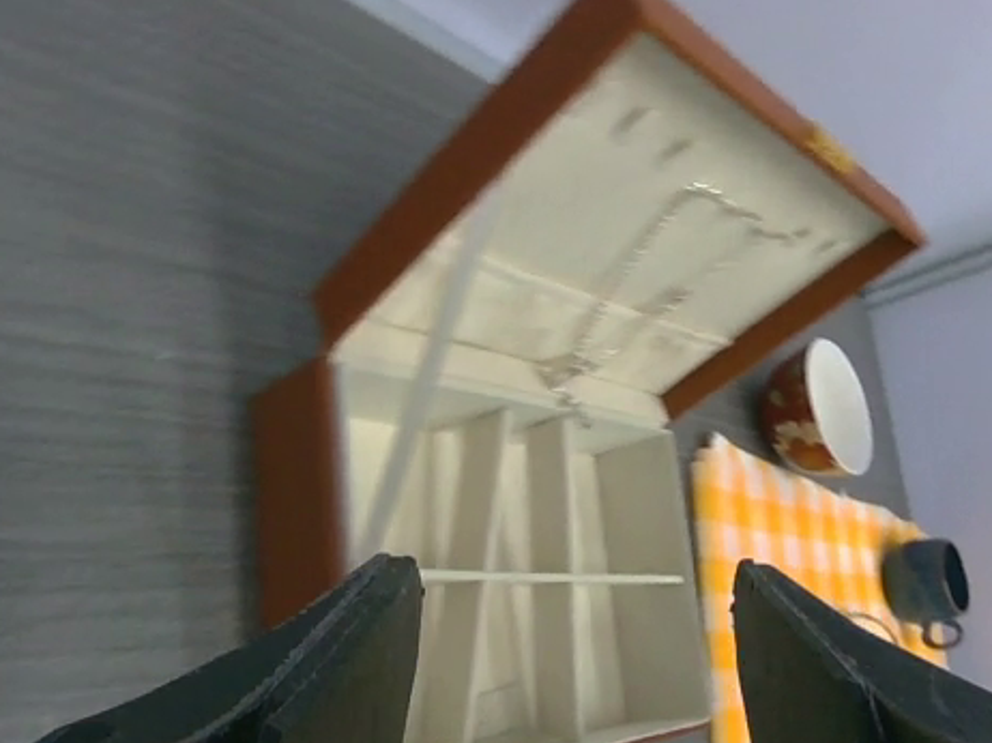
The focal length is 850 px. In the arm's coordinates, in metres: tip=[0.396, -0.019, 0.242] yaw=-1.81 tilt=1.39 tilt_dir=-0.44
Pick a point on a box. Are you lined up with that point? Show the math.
Box: at (630, 224)
Going straight down, the gripper lands at: (95, 701)
Error right in the image ≈ 0.109 m
Error up in the image ≈ 0.186 m
Image right, in the arm's axes = (cos(yaw), sin(yaw)) = (cos(-1.81), sin(-1.81)) = (-0.237, -0.972)
Image up, in the arm's axes = (-sin(yaw), cos(yaw)) = (0.972, -0.237)
Move = error right × image right + error up × image up = 0.109 × (-0.237, -0.972) + 0.186 × (0.972, -0.237) = (0.155, -0.150) m
Goal = tip + move = (0.396, -0.019) + (0.155, -0.150) = (0.551, -0.169) m
Length of the move = √(0.155² + (-0.150)²) = 0.216 m
Lined up (within 0.02 m)? 0.216 ≥ 0.02, so no
